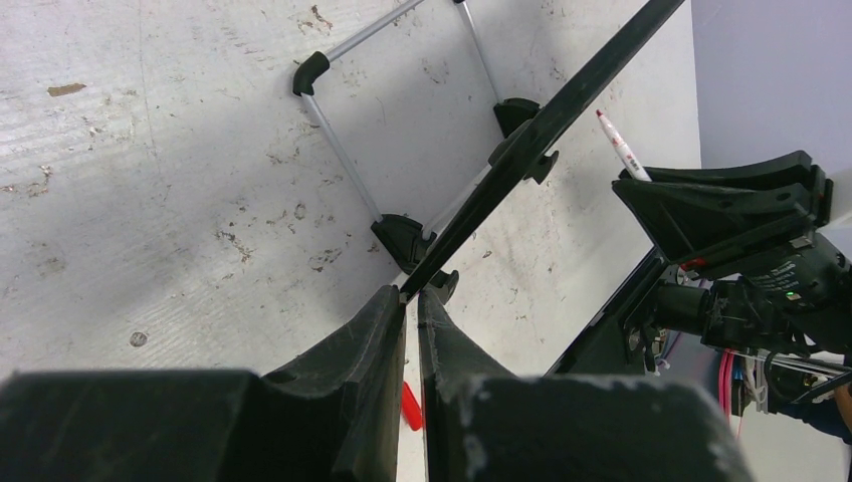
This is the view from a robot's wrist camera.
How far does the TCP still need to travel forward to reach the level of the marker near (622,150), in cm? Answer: 19.5
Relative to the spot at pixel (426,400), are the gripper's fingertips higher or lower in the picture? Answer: higher
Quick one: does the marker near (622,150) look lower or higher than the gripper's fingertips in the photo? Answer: higher
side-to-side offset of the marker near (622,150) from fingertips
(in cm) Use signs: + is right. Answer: +16.0
